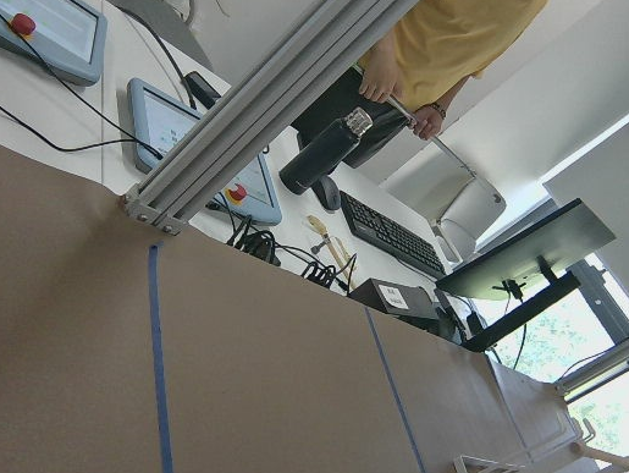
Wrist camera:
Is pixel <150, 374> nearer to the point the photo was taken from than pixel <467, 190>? yes
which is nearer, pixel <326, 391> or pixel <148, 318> pixel <148, 318>
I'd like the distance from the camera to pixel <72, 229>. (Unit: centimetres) roughly 54.7 cm
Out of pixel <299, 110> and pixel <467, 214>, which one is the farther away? pixel <467, 214>
